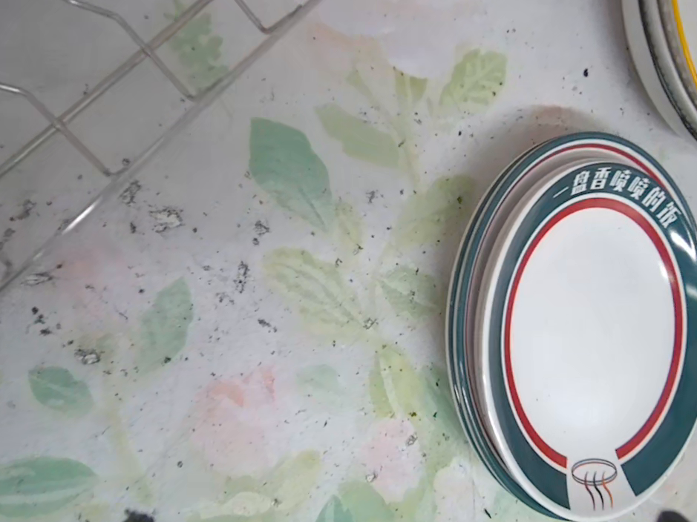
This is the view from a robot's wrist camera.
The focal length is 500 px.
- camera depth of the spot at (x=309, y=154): 23.3 cm
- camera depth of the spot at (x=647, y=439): 27.7 cm
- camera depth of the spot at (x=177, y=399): 21.1 cm
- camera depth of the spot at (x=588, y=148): 26.2 cm
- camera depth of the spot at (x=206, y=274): 21.6 cm
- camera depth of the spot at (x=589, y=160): 25.5 cm
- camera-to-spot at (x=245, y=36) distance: 22.3 cm
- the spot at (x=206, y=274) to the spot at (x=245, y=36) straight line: 9.7 cm
